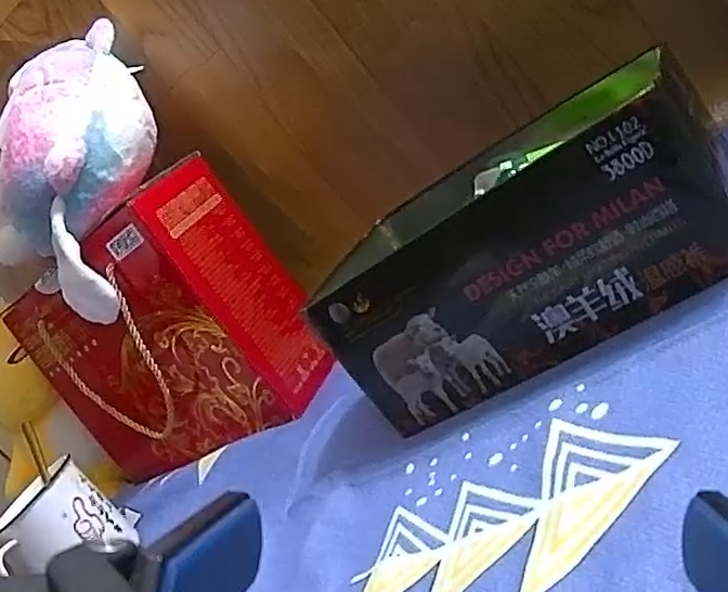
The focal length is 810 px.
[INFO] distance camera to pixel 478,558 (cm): 27.6
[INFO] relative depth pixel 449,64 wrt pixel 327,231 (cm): -9.8
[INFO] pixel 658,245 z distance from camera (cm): 31.7
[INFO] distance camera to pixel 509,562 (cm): 26.1
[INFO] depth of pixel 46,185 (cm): 52.2
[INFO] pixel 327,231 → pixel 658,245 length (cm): 35.9
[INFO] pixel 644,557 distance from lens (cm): 21.7
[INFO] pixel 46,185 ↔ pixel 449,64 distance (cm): 29.0
